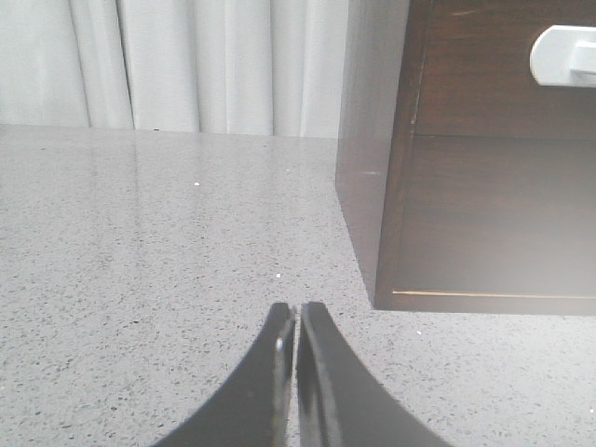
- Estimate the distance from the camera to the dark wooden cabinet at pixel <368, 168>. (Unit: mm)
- 325 mm.
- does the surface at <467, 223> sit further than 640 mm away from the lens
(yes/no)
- No.
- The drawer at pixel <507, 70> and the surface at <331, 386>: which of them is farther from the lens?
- The drawer at pixel <507, 70>.
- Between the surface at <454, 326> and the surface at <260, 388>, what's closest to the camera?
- The surface at <260, 388>.
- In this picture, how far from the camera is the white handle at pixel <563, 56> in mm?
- 240 mm.
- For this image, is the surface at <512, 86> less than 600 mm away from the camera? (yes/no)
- Yes.
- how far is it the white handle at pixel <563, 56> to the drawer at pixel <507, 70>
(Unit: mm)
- 27 mm.
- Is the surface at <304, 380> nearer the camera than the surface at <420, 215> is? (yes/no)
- Yes.
